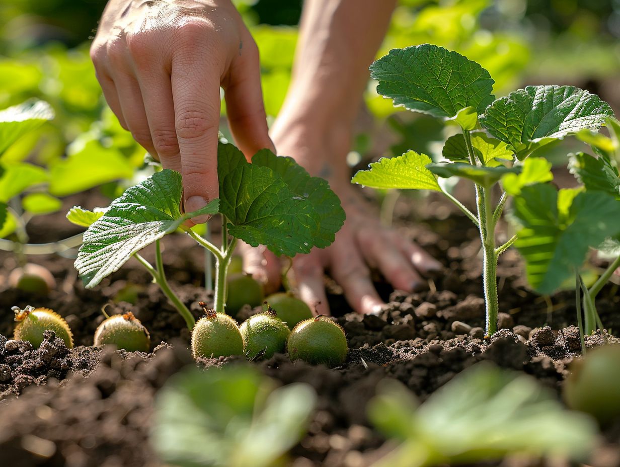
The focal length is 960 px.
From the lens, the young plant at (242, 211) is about 49.1cm away.
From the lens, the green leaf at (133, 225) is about 45.8cm away.
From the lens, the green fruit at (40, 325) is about 50.8cm away.
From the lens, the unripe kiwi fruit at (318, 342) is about 47.2cm away.
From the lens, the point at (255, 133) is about 53.6cm away.
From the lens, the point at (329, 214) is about 50.6cm away.
